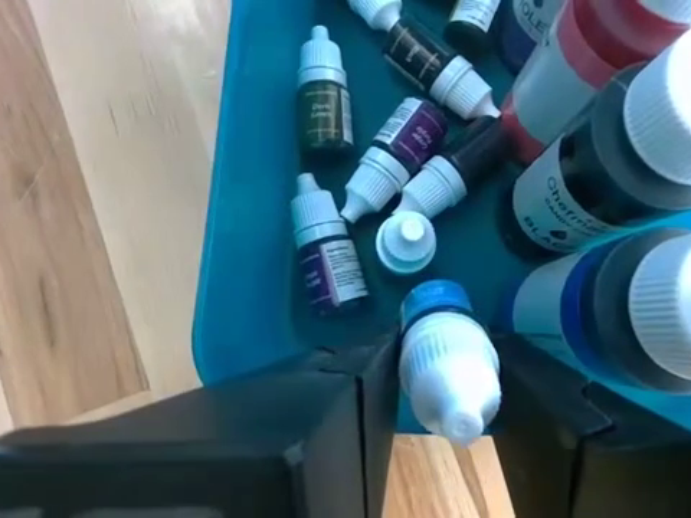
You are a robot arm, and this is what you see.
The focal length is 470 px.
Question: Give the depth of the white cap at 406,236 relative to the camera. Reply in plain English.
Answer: Looking through the camera, the white cap at 406,236 is about 13.0 centimetres away.

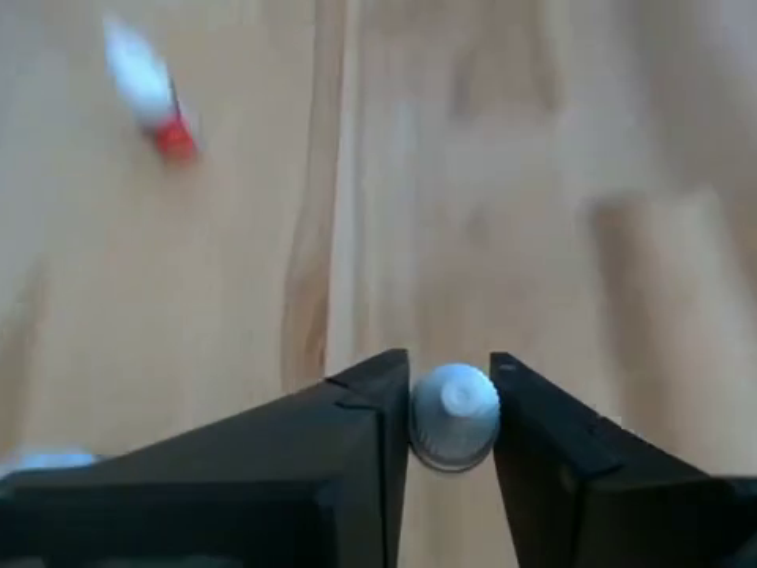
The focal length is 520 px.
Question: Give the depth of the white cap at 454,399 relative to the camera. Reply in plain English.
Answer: Looking through the camera, the white cap at 454,399 is about 8.4 centimetres away.

